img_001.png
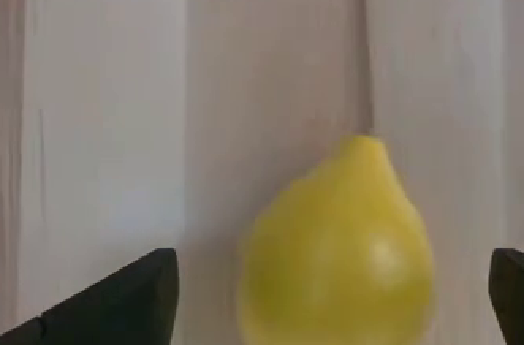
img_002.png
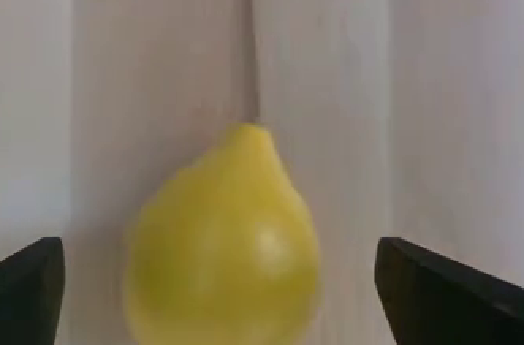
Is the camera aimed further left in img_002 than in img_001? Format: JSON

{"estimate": "no"}

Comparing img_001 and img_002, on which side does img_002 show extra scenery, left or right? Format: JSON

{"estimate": "right"}

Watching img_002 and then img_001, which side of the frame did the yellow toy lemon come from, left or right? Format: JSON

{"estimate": "left"}

